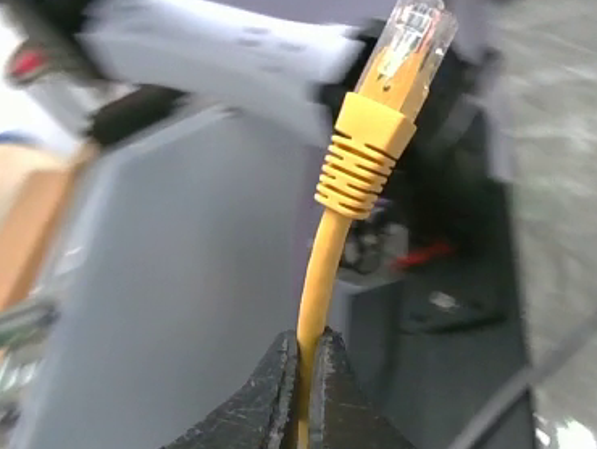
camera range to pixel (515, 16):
571 mm.
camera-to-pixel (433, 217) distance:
423 mm.
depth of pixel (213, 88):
437 mm.
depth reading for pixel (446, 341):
399 mm.
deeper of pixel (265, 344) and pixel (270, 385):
Pixel (265, 344).
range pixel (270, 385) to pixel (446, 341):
314 mm.
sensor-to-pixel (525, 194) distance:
441 mm.
